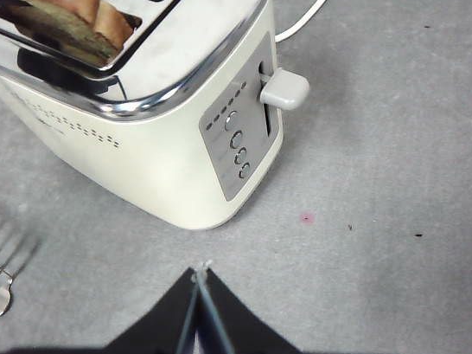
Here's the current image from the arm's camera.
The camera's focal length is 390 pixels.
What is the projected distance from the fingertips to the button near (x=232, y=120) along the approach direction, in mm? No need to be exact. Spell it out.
One hundred fifty-two millimetres.
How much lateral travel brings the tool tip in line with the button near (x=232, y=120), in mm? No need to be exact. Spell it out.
Right: nineteen millimetres.
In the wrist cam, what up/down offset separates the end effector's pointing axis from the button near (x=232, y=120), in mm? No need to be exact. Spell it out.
Up: twenty-six millimetres.
